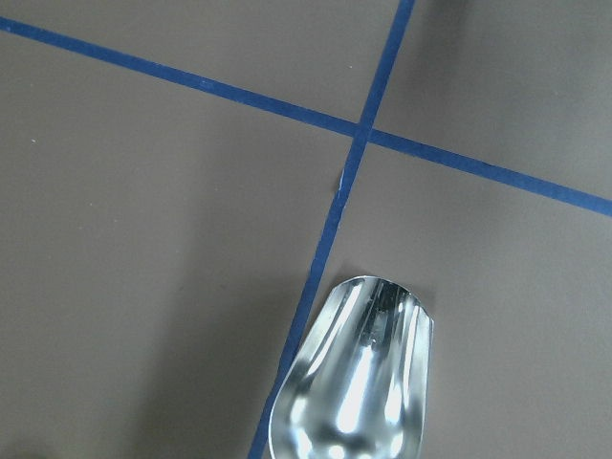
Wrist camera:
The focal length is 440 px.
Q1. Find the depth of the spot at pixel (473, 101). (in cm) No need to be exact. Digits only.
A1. 31

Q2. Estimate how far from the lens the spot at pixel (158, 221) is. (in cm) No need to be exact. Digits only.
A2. 34

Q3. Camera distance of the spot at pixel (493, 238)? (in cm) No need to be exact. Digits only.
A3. 31

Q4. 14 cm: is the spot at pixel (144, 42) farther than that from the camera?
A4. Yes.

